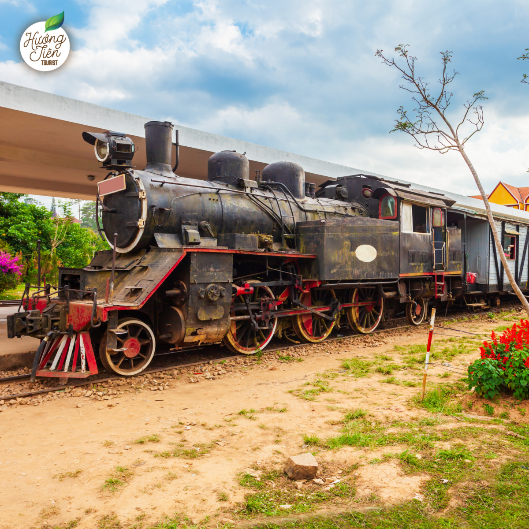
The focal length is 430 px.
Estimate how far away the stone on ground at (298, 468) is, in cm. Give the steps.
Edge pixels: (283, 468), (318, 467)
Real size ≈ 25.0 cm
Size in the image = √((318 − 283)² + (468 − 467)²) = 35 px
Distance from the camera = focal length × real size ÷ size in the image = 430 × 25.0 ÷ 35 = 307.1 cm
